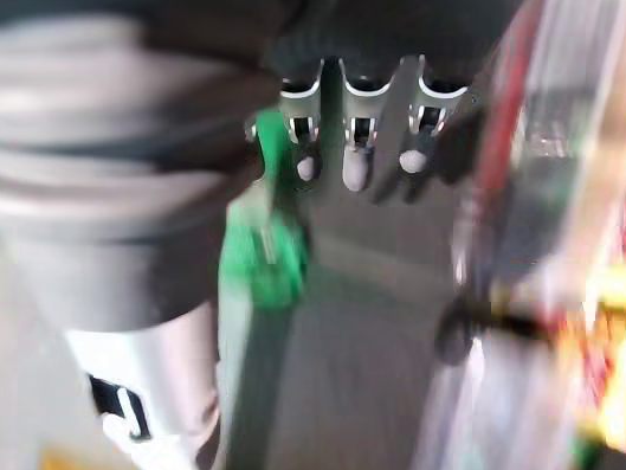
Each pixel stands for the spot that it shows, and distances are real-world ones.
The spot at pixel x=120, y=400 and the spot at pixel x=127, y=418 sit about 4mm from each other.
The z-distance from the camera to the spot at pixel x=127, y=418 is 61mm.
The straight-line distance between the spot at pixel x=414, y=0 and the spot at pixel x=184, y=403 is 79mm.
The distance of the spot at pixel x=150, y=334 from the spot at pixel x=367, y=11 is about 65mm.
Of the spot at pixel x=414, y=0 and the spot at pixel x=8, y=158, the one with the larger depth is the spot at pixel x=414, y=0.
